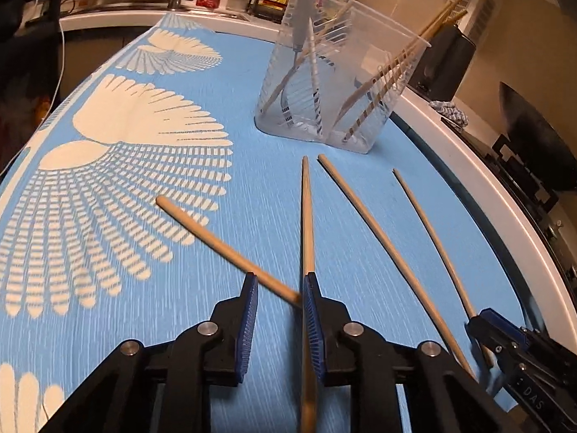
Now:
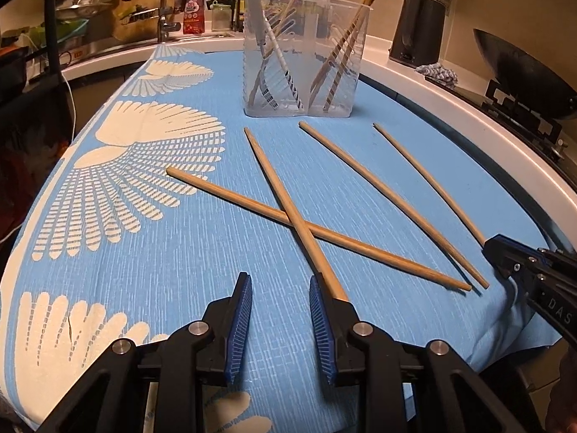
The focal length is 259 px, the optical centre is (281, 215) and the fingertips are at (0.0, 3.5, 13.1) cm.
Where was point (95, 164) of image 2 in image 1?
[66, 168]
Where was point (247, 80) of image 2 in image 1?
[267, 85]
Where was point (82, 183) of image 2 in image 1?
[46, 197]
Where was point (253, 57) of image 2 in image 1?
[282, 58]
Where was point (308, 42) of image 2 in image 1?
[345, 55]
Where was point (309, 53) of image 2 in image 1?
[346, 70]
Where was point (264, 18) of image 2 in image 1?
[309, 19]
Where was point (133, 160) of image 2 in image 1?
[115, 171]
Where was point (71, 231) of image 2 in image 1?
[32, 276]
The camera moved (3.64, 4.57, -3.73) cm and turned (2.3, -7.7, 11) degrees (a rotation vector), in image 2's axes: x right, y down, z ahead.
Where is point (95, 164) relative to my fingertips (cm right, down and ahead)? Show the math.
Match in image 1: (66, 168)
Lens distortion: too large to triangulate
Depth by eye ~ 18.5 cm
Right of the camera ~ -16.8 cm
Down from the camera ~ -4.5 cm
Offset = (right, down, depth) - fingertips = (-16.8, -4.5, 18.5) - (0.0, 3.5, 13.1) = (-16.8, -8.0, 5.4) cm
Between the fingers? no
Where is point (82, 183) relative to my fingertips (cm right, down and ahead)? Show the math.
Match in image 1: (46, 197)
Lens distortion: too large to triangulate
Depth by eye ~ 16.5 cm
Right of the camera ~ -16.5 cm
Down from the camera ~ -2.6 cm
Offset = (right, down, depth) - fingertips = (-16.5, -2.6, 16.5) - (0.0, 3.5, 13.1) = (-16.5, -6.1, 3.4) cm
Between the fingers? no
